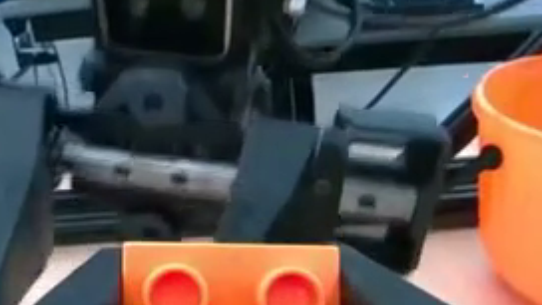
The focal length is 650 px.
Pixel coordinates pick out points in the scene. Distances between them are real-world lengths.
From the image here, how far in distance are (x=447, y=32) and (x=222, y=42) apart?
672 mm

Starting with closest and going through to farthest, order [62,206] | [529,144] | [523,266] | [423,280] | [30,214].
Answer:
[30,214] < [529,144] < [523,266] < [423,280] < [62,206]

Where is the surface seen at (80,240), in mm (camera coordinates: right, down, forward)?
(-169, 78, 552)

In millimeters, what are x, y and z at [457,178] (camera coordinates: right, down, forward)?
(150, 22, 569)

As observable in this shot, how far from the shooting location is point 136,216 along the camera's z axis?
0.230m

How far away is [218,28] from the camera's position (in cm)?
20.7

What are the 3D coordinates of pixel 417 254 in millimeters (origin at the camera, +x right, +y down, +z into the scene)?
(45, 32, 215)

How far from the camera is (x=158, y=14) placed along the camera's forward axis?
0.671ft

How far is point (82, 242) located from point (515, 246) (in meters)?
0.338

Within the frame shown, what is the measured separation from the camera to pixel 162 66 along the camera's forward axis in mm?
213

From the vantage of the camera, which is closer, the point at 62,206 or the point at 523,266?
the point at 523,266

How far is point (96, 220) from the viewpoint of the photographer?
0.560 meters

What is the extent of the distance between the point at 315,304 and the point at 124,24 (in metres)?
0.140

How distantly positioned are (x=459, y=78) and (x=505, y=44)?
0.065 meters

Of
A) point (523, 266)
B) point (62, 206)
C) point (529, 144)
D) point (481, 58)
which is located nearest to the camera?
point (529, 144)

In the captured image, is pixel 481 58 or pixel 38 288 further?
pixel 481 58

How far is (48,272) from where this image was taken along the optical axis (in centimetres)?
51.4

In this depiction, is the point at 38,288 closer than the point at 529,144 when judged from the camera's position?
No

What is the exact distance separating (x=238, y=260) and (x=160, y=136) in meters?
0.122

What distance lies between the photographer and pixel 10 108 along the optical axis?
187 millimetres

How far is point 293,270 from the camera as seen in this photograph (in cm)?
9.5

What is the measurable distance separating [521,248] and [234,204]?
1.007ft

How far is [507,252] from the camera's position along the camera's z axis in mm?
444
